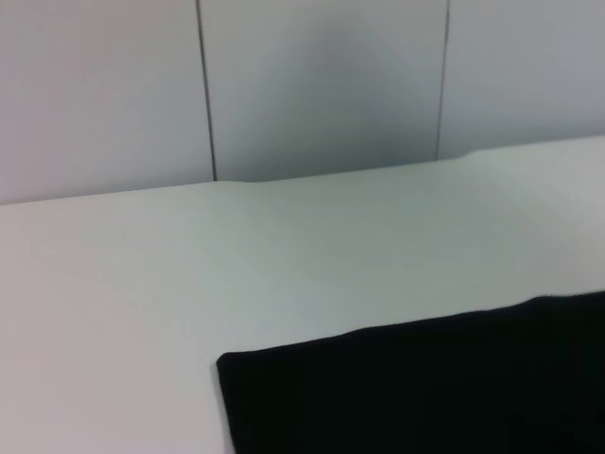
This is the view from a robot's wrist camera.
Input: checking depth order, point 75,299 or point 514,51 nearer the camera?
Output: From the camera's viewpoint, the closer of point 75,299 and point 514,51 is point 75,299.
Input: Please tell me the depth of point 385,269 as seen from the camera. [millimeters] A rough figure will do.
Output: The camera sees point 385,269 at a depth of 553 millimetres.
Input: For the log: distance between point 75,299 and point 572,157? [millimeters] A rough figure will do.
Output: Taking depth into account, point 75,299 and point 572,157 are 696 millimetres apart.
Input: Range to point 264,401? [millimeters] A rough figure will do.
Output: Seen from the camera, point 264,401 lies at a depth of 392 millimetres.
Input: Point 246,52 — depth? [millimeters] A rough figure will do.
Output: Relative to the camera, point 246,52 sits at a depth of 735 millimetres.
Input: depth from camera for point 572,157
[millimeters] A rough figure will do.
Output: The camera depth at point 572,157 is 838 millimetres.
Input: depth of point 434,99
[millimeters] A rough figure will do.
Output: In this image, the depth of point 434,99 is roughly 836 millimetres.
